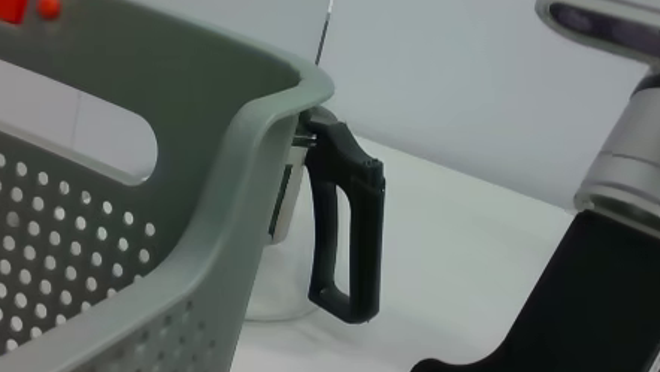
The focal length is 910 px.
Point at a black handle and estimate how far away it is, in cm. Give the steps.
Location: (336, 163)
Opposite edges: (343, 123), (350, 323)
Size in pixels = sqrt((350 - 343)**2 + (323 - 123)**2) = 200 px
Actual size ~ 10.9 cm
Distance from the camera = focal length * actual size / size in pixels = 910 * 10.9 / 200 = 49.6 cm
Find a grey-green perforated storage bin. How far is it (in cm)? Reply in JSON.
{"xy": [48, 307], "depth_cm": 34.4}
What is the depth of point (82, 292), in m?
0.336
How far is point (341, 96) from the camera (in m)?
0.915
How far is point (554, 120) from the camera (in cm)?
84.5
